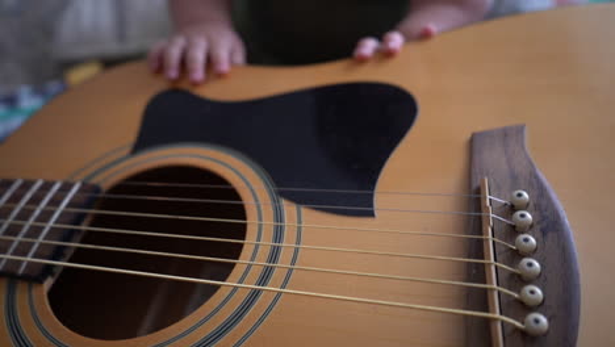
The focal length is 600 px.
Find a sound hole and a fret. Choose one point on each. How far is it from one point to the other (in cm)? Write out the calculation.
Sound hole: at (146, 293), depth ≈ 29.9 cm
Fret: at (50, 225), depth ≈ 26.8 cm
Offset in the image plane ≈ 5.1 cm
Depth offset = 29.9 - 26.8 = 3.1 cm
Distance = sqrt(offset in the image plane^2 + depth offset^2) = sqrt(5.1^2 + 3.1^2) = 6.0 cm
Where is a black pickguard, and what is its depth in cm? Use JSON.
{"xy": [296, 136], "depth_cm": 28.3}
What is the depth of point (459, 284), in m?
0.211
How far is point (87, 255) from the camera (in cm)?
29.5
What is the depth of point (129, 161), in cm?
29.7
